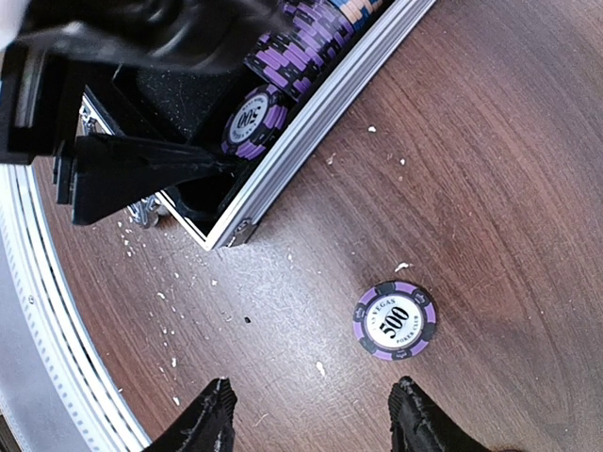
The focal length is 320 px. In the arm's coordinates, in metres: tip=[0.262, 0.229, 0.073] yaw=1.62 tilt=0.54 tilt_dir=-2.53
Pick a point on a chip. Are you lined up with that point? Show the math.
Chip: at (394, 314)
Going straight down, the gripper lands at: (349, 337)
Error right in the picture: about 0.023 m
Error up in the picture: about 0.013 m
Picture right, in the arm's axes = (cos(yaw), sin(yaw)) = (cos(1.62), sin(1.62)) = (-0.049, 0.999)
Picture up, in the arm's axes = (-sin(yaw), cos(yaw)) = (-0.999, -0.049)
Move = error right * picture right + error up * picture up = 0.023 * (-0.049, 0.999) + 0.013 * (-0.999, -0.049) = (-0.014, 0.022) m
Goal = tip + move = (0.262, 0.229) + (-0.014, 0.022) = (0.248, 0.251) m
Distance to move = sqrt((-0.014)^2 + 0.022^2) = 0.026 m
Lined up (within 0.02 m)? 0.026 >= 0.02, so no
